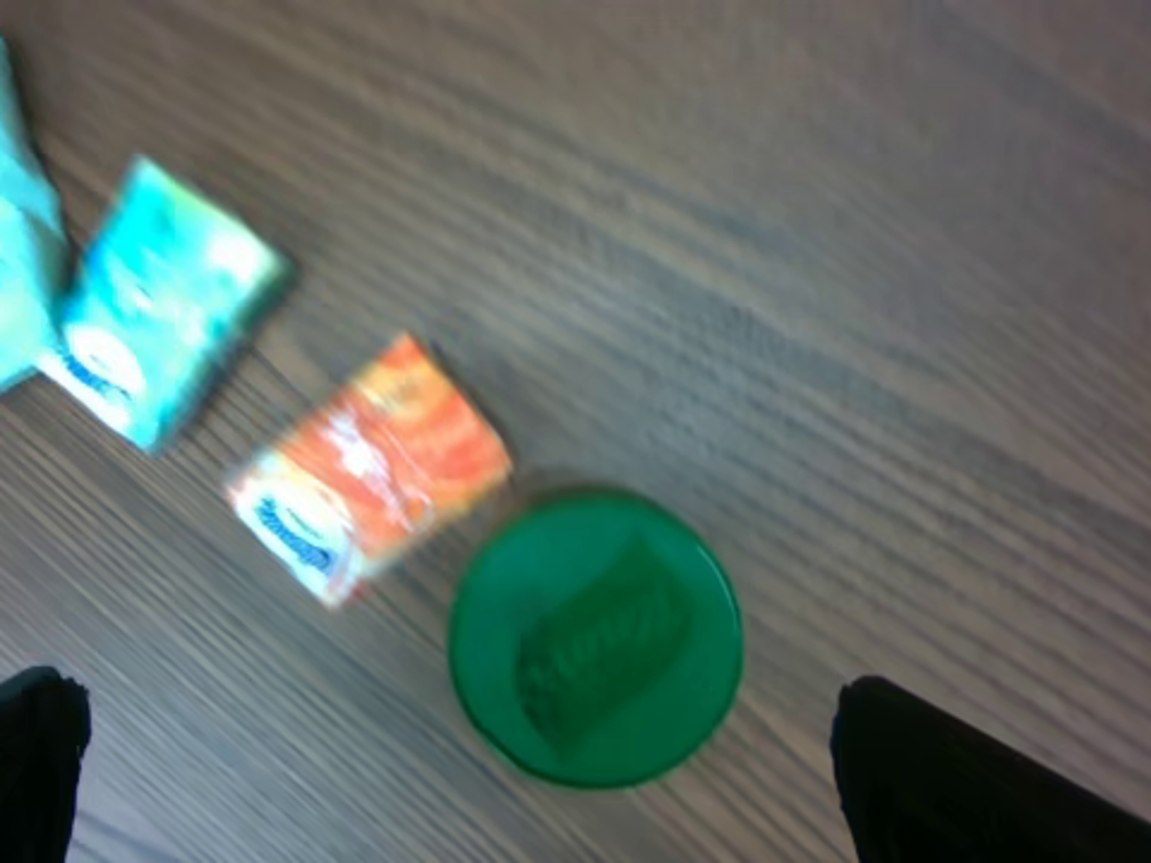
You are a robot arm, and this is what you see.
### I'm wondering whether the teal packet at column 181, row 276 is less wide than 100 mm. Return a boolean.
true

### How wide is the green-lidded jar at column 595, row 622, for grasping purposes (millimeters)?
64 mm

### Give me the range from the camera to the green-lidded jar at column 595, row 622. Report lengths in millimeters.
169 mm

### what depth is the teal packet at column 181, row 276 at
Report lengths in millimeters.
229 mm

